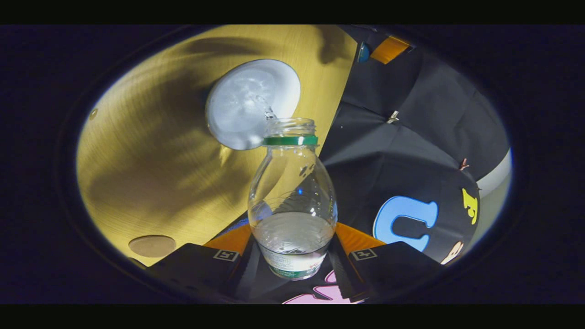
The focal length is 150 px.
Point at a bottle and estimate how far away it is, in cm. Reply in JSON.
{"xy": [291, 200], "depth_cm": 8.7}
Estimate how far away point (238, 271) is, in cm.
6.5
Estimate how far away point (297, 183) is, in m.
0.09
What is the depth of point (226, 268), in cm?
6.0
